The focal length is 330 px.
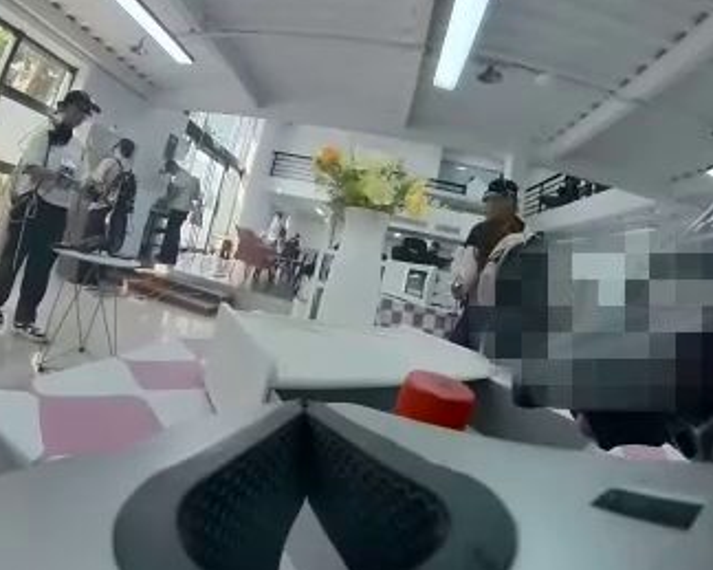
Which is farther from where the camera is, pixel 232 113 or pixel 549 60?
pixel 232 113

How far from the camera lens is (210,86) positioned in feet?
12.377

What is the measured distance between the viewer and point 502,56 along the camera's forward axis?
7.905 ft

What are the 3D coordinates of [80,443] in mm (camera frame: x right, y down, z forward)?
(-169, 109, 163)

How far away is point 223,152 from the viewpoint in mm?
4281

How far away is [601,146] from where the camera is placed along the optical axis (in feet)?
11.612

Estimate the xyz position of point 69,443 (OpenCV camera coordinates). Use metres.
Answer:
(-0.173, 0.108, 0.158)

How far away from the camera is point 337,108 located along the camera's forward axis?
153.19 inches

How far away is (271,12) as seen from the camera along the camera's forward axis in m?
2.240

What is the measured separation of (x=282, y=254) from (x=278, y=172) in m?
1.275

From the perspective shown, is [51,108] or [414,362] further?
[51,108]

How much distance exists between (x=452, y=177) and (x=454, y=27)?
3390mm

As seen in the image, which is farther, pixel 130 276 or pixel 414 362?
pixel 130 276

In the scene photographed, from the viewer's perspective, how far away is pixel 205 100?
3841 mm

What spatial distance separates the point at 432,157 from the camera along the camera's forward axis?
4.946 m

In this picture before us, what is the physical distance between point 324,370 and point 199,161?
490.8cm

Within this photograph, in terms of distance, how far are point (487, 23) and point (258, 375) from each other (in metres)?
2.968

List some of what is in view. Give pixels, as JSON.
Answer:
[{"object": "red cap", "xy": [436, 399]}]
